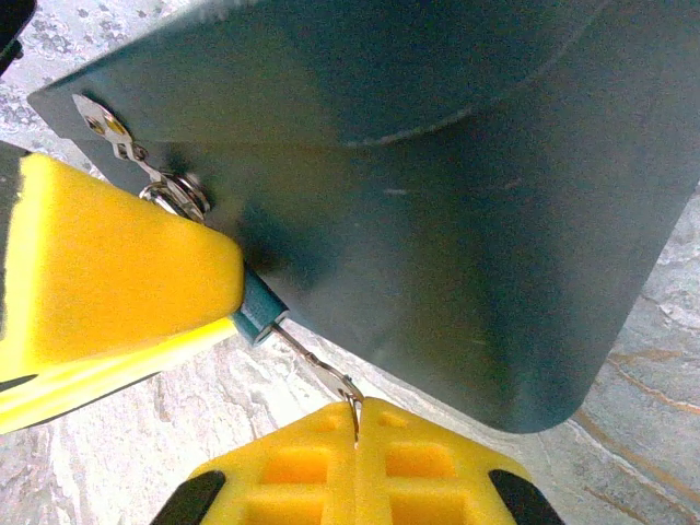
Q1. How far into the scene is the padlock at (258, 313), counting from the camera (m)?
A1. I'd say 0.085 metres.

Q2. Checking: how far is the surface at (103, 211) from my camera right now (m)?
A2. 0.069 metres.

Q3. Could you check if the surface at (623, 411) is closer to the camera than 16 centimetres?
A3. yes

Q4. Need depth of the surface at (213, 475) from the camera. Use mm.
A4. 64 millimetres, roughly.

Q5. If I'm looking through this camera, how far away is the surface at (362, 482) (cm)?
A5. 6.1 centimetres, roughly.

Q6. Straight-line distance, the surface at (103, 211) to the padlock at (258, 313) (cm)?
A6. About 3.3 centimetres.

